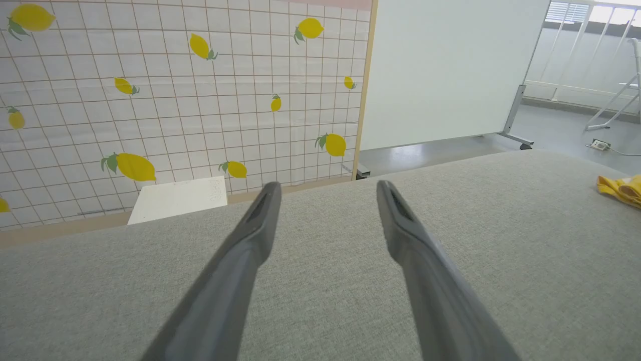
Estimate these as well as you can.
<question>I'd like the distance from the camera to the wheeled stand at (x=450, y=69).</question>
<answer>112.6 centimeters</answer>
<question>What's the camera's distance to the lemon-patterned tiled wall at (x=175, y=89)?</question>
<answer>59.3 centimeters</answer>
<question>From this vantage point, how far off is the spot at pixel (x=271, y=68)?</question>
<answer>66.0 centimeters</answer>
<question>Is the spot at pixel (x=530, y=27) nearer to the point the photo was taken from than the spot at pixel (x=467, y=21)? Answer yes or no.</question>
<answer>no</answer>
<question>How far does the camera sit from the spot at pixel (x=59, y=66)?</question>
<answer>48.5 centimeters</answer>
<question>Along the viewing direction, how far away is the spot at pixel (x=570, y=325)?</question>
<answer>15.2 centimeters</answer>
